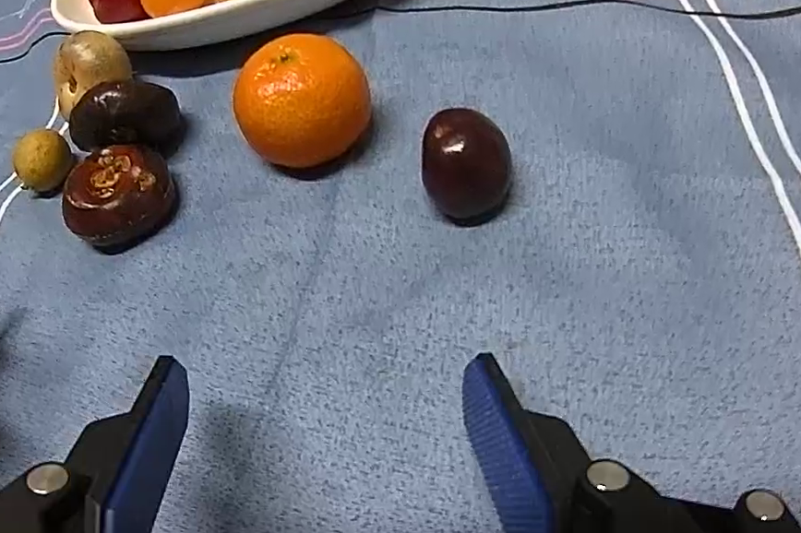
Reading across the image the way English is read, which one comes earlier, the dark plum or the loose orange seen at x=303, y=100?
the loose orange
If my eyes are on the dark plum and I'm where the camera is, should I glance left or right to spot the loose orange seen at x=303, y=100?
left
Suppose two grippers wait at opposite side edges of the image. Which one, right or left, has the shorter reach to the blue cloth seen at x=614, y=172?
right
